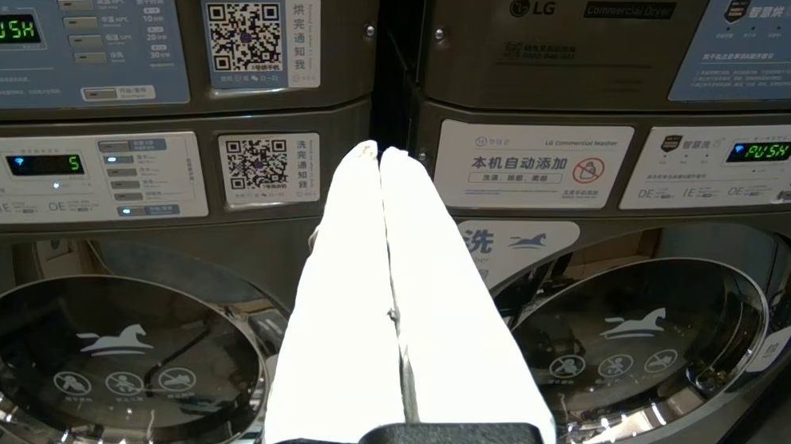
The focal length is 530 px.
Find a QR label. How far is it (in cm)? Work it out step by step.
Pixel: (268, 162)
Edge pixels: (223, 171), (318, 167)
Size in the image = √((318 - 223)² + (171 - 167)²) = 95 px
Real size ≈ 9.9 cm
Distance = focal length · real size / size in the image = 530 · 9.9 / 95 = 55.2 cm
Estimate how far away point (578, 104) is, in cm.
51.2
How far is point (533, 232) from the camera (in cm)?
61.3
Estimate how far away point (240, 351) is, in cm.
74.6
